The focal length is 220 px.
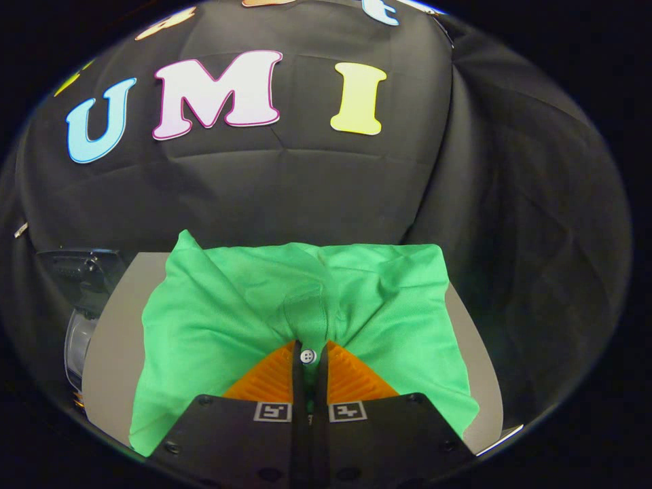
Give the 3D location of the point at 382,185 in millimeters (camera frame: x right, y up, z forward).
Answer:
(193, 229, 713)

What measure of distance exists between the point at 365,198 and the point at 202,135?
0.56 m

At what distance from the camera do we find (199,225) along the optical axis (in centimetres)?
62.4

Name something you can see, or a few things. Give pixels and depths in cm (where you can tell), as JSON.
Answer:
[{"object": "washing machine", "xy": [81, 312]}, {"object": "green garment", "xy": [227, 319], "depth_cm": 14.0}, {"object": "small white button", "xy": [308, 355], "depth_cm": 11.5}]

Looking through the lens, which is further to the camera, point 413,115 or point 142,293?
point 413,115

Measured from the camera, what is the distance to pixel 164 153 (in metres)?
0.45

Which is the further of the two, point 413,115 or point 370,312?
point 413,115

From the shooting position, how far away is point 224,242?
27.14 inches

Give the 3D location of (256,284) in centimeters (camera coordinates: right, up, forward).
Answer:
(-5.8, -3.8, 17.7)

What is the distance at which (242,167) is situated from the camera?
0.56 m

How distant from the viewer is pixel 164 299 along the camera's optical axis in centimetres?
14.1

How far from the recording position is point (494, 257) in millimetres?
578

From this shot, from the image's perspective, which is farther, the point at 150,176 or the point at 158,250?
the point at 158,250

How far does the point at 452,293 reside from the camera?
0.671 ft

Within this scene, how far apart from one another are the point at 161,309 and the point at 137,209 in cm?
62.5

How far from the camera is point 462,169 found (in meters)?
0.60

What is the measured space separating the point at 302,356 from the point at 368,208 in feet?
2.30

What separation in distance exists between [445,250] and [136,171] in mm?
1084
